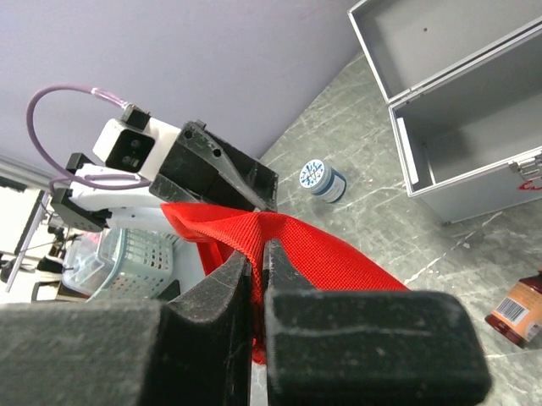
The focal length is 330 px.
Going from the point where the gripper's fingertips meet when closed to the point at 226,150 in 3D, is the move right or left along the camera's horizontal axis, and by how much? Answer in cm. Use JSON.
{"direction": "left", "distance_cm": 4.6}

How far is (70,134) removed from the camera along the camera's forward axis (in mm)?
703

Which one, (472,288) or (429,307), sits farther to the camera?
(472,288)

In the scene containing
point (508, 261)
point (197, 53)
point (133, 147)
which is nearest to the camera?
point (133, 147)

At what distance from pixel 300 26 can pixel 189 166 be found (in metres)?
0.558

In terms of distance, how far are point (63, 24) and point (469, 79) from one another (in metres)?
0.678

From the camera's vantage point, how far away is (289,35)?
0.726 m

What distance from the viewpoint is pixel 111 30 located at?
619mm

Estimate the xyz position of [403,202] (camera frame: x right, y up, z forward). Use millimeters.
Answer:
(209, -3, 551)

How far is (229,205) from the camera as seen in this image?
1.051 ft

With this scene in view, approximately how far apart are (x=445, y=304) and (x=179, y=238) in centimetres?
105.1

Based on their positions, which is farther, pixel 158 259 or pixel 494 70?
pixel 158 259

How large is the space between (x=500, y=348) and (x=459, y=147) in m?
0.288

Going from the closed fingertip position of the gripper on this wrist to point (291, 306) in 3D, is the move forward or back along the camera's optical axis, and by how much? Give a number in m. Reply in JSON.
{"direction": "back", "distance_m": 0.117}

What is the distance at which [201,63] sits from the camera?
2.325ft

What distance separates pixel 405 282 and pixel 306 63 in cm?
54.0

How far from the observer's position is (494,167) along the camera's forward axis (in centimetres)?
36.0

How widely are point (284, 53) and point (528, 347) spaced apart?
680mm

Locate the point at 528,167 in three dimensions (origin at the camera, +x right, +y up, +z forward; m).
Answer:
(0.264, 0.035, 0.346)

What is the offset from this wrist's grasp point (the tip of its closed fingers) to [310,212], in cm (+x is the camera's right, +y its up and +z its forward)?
(7.1, -0.8, 54.1)

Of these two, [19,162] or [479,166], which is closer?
[479,166]

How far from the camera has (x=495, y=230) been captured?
0.441m

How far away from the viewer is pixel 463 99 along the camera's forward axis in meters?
0.475

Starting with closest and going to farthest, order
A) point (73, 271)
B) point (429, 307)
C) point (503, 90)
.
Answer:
point (429, 307) → point (503, 90) → point (73, 271)

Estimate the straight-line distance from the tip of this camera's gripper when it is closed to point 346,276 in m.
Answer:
0.041

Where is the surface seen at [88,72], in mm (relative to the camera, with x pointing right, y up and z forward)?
(-374, 254, 652)

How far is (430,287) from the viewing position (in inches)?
18.51
